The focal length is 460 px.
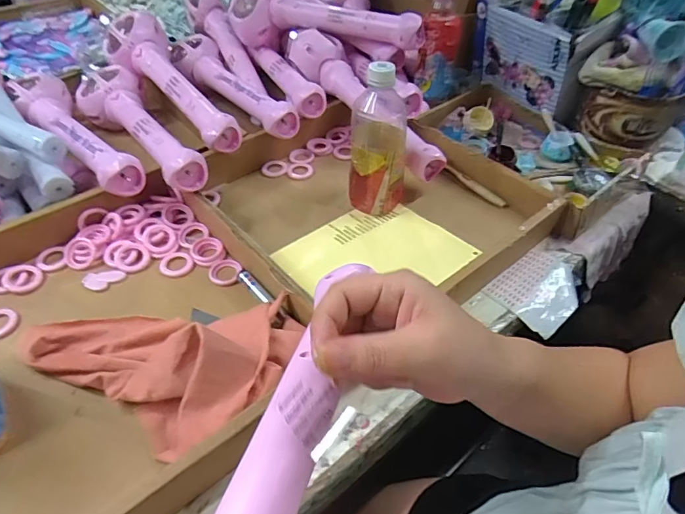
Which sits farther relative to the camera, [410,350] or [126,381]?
[126,381]

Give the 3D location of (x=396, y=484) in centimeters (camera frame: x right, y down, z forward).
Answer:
(7.0, 29.0, 58.4)

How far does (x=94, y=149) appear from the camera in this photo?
1.869 feet

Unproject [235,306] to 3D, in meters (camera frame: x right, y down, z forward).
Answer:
(-0.115, 0.054, 0.503)

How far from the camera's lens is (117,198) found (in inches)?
22.33

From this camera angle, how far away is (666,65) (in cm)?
60.6

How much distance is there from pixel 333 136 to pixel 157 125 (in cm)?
26.0

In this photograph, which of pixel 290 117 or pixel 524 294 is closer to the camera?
pixel 524 294

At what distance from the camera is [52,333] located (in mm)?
472

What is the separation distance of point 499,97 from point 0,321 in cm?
75.9

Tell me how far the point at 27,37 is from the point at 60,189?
54.5cm

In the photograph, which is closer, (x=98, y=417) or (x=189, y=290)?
(x=98, y=417)

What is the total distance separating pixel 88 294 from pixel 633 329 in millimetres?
904

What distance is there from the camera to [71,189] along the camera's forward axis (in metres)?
0.561

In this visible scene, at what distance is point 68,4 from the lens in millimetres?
970

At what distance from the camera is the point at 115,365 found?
1.450 feet

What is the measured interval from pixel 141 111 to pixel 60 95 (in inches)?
6.36

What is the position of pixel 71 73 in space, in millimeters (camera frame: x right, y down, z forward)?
(-465, -315, 812)

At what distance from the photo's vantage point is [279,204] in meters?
0.637

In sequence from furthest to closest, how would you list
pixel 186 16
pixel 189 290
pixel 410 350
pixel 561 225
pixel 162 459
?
pixel 186 16, pixel 561 225, pixel 189 290, pixel 162 459, pixel 410 350

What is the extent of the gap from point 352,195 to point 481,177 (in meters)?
0.189

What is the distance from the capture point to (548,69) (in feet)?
2.253

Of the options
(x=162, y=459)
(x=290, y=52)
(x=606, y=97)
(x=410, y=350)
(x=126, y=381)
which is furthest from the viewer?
(x=290, y=52)
